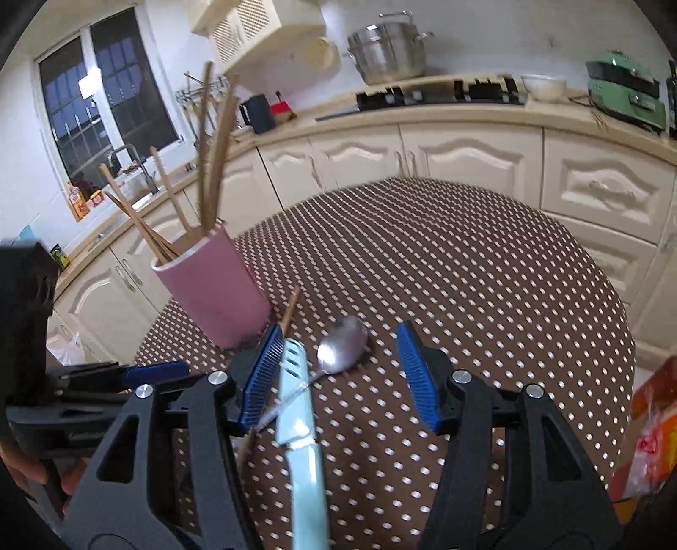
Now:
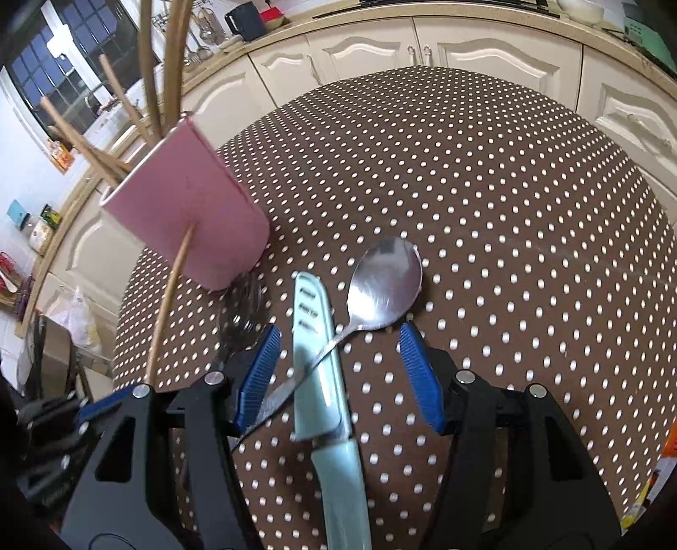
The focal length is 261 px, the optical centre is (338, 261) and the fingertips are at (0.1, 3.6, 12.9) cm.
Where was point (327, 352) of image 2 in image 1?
[304, 388]
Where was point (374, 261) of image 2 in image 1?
[340, 331]
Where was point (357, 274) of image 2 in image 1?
[327, 338]
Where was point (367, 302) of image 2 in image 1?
[332, 357]
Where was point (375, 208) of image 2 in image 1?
[348, 299]
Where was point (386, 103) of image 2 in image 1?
[367, 214]
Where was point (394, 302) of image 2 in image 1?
[349, 357]
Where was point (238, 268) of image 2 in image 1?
[245, 334]
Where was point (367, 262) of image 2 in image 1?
[335, 332]
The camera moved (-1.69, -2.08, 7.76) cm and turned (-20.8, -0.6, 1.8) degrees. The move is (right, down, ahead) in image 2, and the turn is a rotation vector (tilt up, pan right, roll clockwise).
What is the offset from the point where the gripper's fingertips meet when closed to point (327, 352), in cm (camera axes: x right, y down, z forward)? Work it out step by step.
Match in image 1: (304, 388)
Lens distortion: too large to triangulate
Estimated depth ≈ 13.6 cm
Right of the camera ≈ -0.6 cm
Down from the camera ≈ 4.9 cm
From the fingertips = (right, down, depth) − fingertips = (-0.6, 4.9, 13.6) − (0.1, 3.6, 12.9) = (-0.7, 1.3, 0.7) cm
Between the fingers? maybe
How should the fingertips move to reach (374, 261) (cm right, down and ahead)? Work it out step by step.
Match in image 1: (340, 331)
Lens distortion: small
Without the rotation = (340, 331) rotated by (20.8, 0.6, -1.8) degrees = (343, 234)
Disparity in x = 343 − 374 = -31 px
Pixels from centre = 343 − 338 = 5 px
Depth = (focal length × move right − pixels from centre × move ahead) / disparity = (261 × (-1.69) − 5 × 7.76) / (-31) = (-441.09 − 38.8) / (-31) = -479.89 / (-31) = 15.5 cm
Right of the camera = (x − centre x) × depth / focal length = (374 − 338) × 15.5 / 261 = 2.1 cm
Down from the camera = (y − centre y) × depth / focal length = (261 − 261) × 15.5 / 261 = 0.0 cm
From the fingertips = (right, down, depth) − fingertips = (2.1, 0.0, 15.5) − (0.1, 3.6, 12.9) = (2.0, -3.6, 2.6) cm
Between the fingers? no
